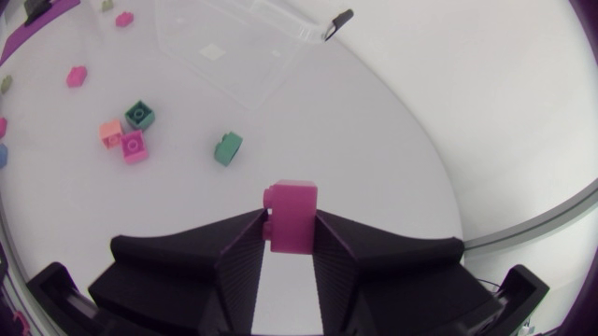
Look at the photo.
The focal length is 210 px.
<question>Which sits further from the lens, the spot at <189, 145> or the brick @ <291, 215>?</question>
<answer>The spot at <189, 145>.</answer>
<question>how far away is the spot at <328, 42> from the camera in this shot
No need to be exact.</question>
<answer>0.53 m.</answer>
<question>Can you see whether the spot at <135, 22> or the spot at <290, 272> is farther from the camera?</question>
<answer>The spot at <135, 22>.</answer>
